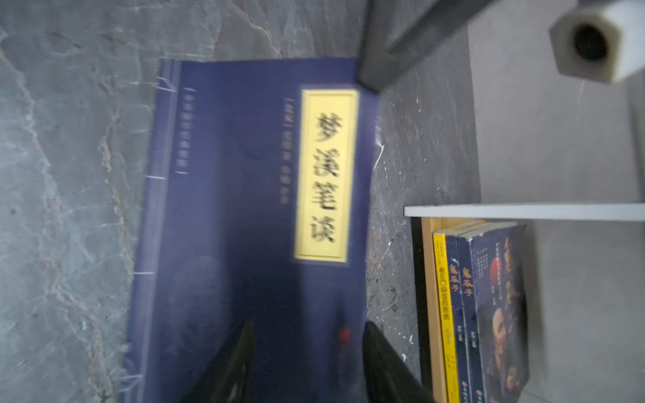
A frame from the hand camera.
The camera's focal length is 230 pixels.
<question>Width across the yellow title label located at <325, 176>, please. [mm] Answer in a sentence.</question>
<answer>Edge to edge, the yellow title label located at <325, 176> spans 27 millimetres.</answer>
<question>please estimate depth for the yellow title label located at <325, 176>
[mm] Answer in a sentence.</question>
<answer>The yellow title label located at <325, 176> sits 109 millimetres from the camera.</answer>
